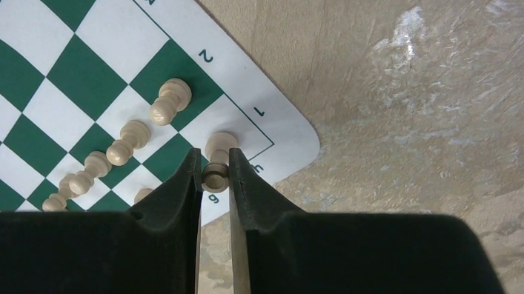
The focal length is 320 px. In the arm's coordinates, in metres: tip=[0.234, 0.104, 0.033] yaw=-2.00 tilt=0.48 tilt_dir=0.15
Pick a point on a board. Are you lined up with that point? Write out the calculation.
Board: at (52, 27)
Where the gripper would land: (228, 129)
Gap right in the image ≈ -0.093 m
Gap up in the image ≈ 0.049 m
Image right, in the arm's axes = (cos(yaw), sin(yaw)) = (cos(-2.00), sin(-2.00)) = (-0.416, -0.909)
Image up, in the arm's axes = (-sin(yaw), cos(yaw)) = (0.909, -0.416)
Move = gap right × image right + gap up × image up = -0.093 × (-0.416, -0.909) + 0.049 × (0.909, -0.416) = (0.083, 0.064) m
Target = tip + move = (0.234, 0.104) + (0.083, 0.064) = (0.317, 0.168) m
Length of the move = √(0.083² + 0.064²) = 0.105 m
Lined up (within 0.02 m)? 0.105 ≥ 0.02, so no
